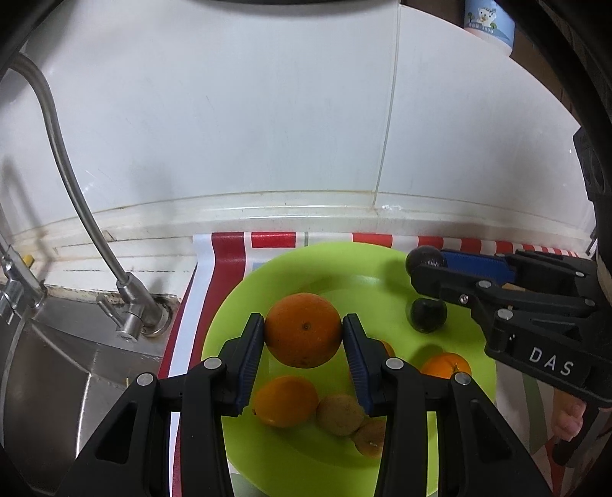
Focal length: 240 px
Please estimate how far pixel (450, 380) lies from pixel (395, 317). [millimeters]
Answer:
Approx. 116 millimeters
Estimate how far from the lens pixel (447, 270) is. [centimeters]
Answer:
Approx. 11.0 centimeters
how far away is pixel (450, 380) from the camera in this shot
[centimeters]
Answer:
Approx. 6.2 centimeters
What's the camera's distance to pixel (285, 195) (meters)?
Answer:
Approx. 0.211 meters
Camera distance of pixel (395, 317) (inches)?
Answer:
Approx. 6.9 inches
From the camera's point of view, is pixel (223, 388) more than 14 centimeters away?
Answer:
Nope
